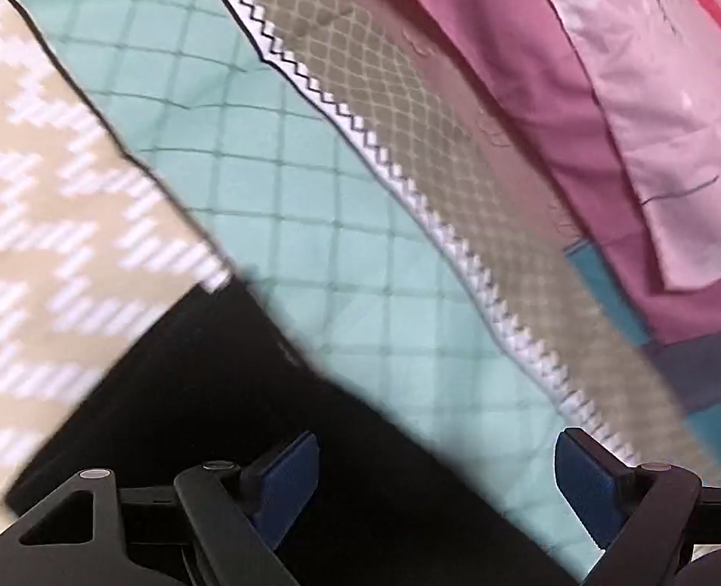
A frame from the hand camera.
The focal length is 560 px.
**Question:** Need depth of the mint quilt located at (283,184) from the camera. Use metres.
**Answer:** 0.242 m

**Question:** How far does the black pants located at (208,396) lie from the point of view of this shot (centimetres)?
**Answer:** 20.7 cm

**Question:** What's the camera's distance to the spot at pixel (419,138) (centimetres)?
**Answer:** 28.9 cm

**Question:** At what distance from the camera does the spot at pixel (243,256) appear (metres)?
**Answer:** 0.227 m

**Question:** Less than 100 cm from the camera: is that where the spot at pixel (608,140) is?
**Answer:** yes

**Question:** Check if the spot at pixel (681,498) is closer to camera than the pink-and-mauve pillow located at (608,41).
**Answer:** yes

